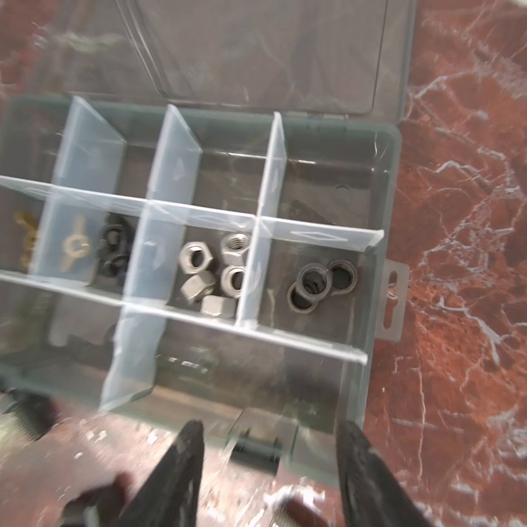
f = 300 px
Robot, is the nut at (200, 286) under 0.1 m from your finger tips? No.
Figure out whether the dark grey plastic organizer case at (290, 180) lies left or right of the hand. From what I can see, right.
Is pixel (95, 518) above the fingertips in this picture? No.
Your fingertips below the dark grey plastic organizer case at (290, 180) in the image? Yes.
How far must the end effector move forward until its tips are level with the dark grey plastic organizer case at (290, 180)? That'd be 176 mm.
